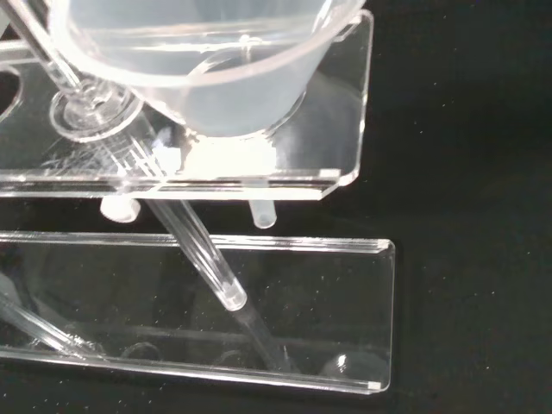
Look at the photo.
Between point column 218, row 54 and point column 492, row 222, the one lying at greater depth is point column 492, row 222.
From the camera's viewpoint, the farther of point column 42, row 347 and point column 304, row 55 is point column 42, row 347.
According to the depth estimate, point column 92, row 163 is 7 in from the camera.
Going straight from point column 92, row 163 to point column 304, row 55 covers 3 in.
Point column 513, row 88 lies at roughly 16 in from the camera.
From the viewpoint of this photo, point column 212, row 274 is 12 in away.
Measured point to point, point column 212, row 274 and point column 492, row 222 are 7 in apart.
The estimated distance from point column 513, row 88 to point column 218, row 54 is 11 in.
